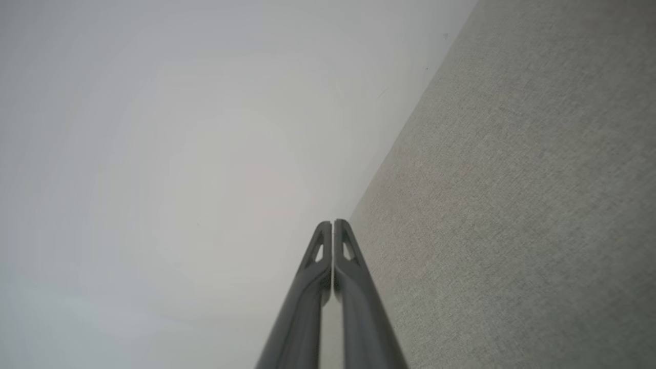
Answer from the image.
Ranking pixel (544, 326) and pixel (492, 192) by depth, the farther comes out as pixel (492, 192).
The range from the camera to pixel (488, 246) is 17.5 cm.
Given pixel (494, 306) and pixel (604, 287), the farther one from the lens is pixel (494, 306).
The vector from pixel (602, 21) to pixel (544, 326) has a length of 18.6 cm.
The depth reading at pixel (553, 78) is 16.5 cm.
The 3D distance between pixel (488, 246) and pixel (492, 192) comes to 4.0 cm.
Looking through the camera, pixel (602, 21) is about 14.3 cm away.
